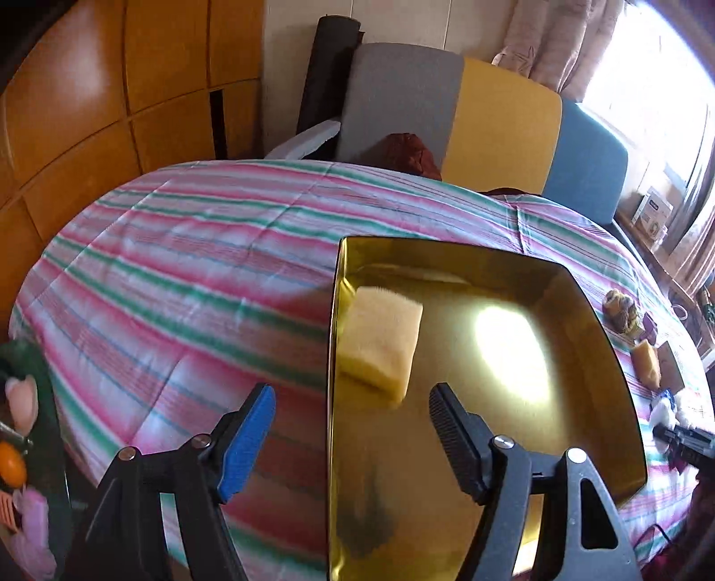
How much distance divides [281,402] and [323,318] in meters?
0.088

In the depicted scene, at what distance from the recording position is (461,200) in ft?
1.379

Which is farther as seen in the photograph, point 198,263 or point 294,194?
point 294,194

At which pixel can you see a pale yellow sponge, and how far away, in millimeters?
[380,341], 199 millimeters

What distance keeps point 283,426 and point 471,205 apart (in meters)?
0.435

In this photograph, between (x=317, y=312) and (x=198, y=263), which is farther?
(x=198, y=263)

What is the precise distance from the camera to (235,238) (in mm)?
319

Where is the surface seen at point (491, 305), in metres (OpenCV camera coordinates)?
(0.157, -0.008, 0.280)

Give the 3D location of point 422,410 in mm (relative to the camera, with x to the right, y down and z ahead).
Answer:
(56, 77, 202)

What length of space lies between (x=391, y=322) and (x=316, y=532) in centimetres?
16.3

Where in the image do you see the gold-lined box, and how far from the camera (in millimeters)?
(581,322), 225 millimeters

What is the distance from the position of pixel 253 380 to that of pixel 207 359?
4.8 centimetres

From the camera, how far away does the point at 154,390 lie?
0.187 metres

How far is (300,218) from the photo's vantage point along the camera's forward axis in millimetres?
352

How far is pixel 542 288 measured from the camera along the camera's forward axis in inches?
11.09

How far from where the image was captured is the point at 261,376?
211 mm

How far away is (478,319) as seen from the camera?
10.48 inches

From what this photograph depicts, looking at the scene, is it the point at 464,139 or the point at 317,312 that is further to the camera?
the point at 464,139

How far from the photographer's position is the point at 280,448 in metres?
0.176
